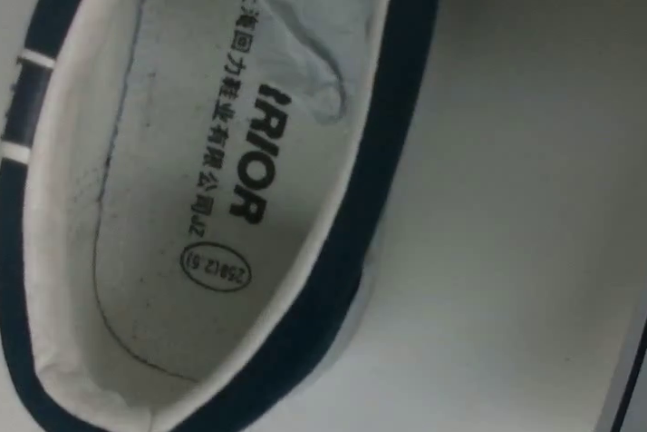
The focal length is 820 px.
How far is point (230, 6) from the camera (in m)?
0.191
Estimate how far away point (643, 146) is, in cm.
20.6
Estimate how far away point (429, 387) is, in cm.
21.5
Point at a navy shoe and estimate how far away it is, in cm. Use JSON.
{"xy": [189, 203], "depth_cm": 19.6}
